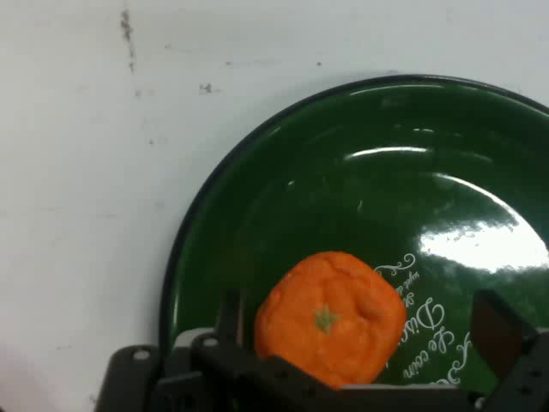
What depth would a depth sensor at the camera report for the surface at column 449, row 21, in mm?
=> 288 millimeters
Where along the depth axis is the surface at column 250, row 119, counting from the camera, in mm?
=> 276 millimeters
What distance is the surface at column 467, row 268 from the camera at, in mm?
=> 251 millimeters
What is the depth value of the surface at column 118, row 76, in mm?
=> 285 millimeters
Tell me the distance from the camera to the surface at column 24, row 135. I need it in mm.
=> 277 millimeters
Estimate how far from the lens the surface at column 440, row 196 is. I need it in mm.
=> 260 millimeters
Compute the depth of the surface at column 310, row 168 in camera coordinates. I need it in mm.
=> 264 millimeters
